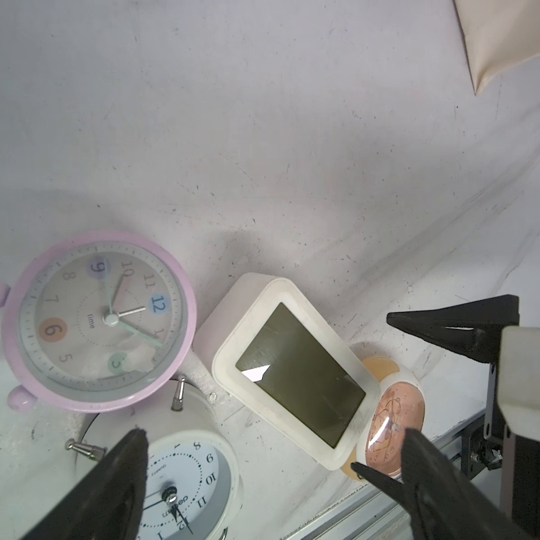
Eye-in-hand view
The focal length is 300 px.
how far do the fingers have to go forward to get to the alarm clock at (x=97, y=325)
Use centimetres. 6.3 cm
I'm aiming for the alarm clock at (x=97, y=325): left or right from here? left
